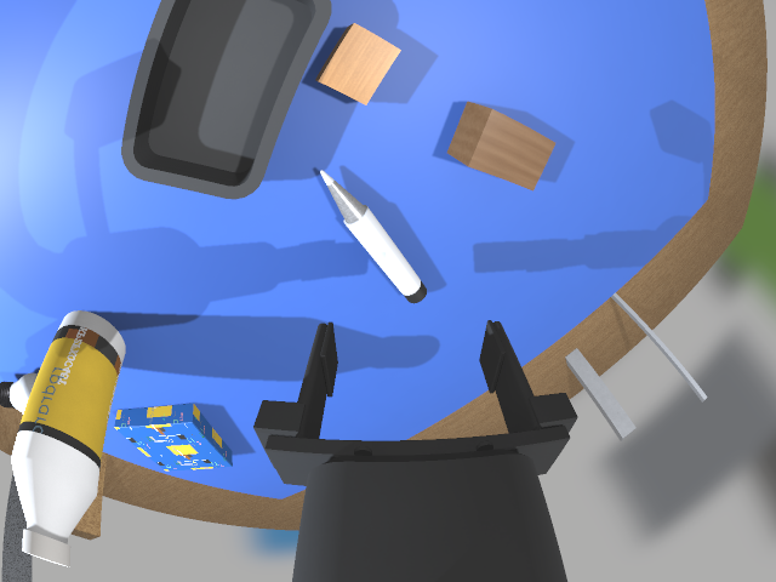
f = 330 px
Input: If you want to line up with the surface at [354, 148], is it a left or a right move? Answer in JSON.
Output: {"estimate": "left"}
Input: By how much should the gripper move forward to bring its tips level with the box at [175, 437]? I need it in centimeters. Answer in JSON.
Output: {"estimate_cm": 2.8}
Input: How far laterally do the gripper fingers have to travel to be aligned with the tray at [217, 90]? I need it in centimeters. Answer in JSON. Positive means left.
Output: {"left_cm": 8.9}
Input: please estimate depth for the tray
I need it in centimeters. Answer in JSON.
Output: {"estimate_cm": 11.7}
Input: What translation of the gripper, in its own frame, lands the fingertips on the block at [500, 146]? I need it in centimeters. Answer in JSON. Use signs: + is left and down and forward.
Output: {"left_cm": -5.0, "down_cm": -8.1, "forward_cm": 6.0}
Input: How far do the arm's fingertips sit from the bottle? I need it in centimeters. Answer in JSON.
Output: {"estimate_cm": 19.6}
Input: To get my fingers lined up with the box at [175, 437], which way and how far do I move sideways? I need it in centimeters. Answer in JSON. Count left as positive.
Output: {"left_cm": 21.1}
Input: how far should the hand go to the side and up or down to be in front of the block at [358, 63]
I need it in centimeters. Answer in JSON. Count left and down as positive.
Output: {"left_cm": 2.3, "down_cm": -11.9}
